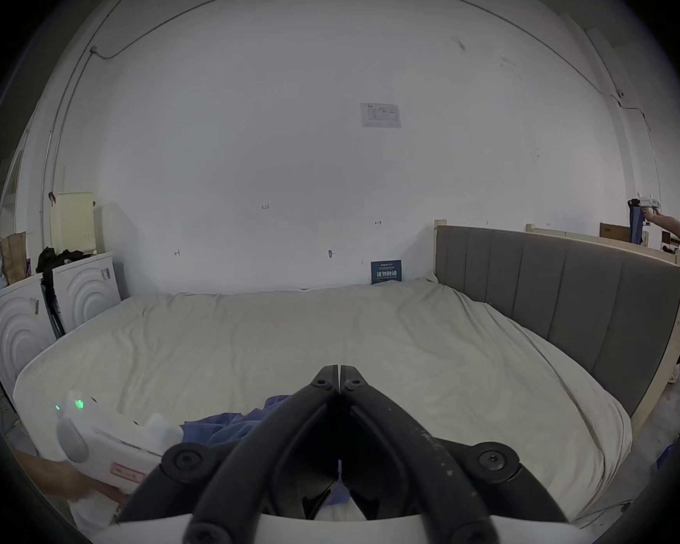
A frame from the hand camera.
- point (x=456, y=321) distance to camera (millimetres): 625
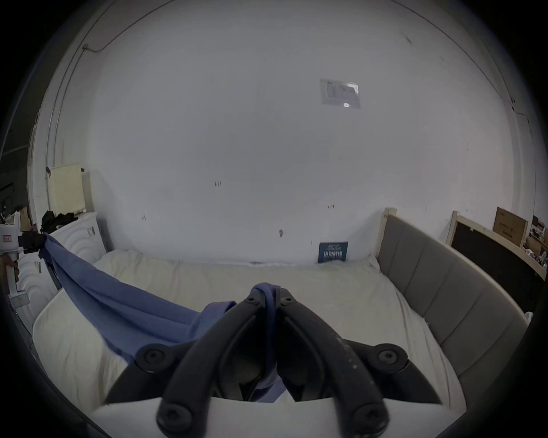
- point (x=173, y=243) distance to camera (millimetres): 946
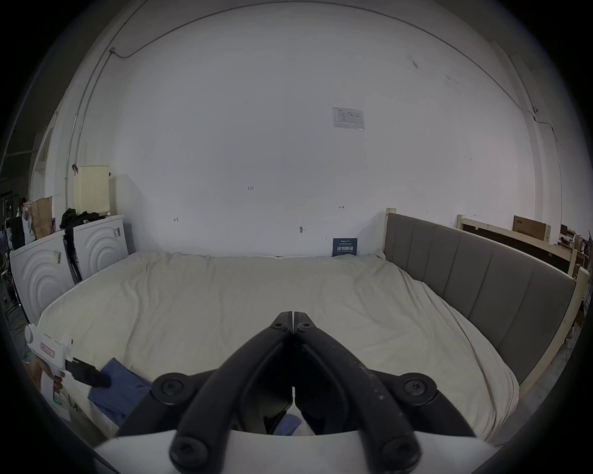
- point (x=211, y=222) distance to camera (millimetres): 1163
